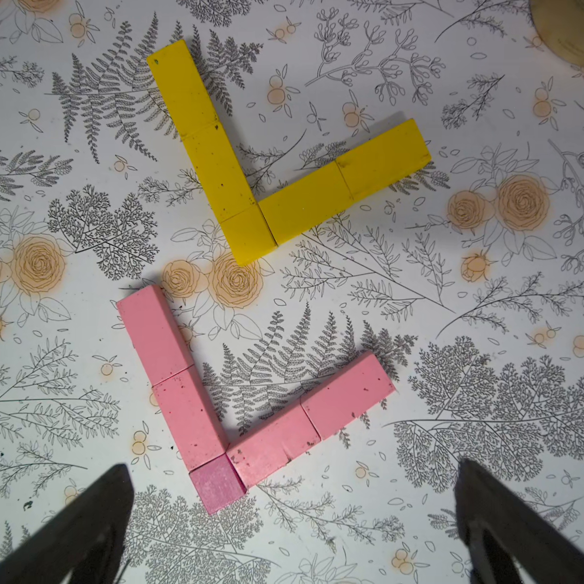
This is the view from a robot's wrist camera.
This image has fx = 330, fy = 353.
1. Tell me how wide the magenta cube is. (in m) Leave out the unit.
0.030
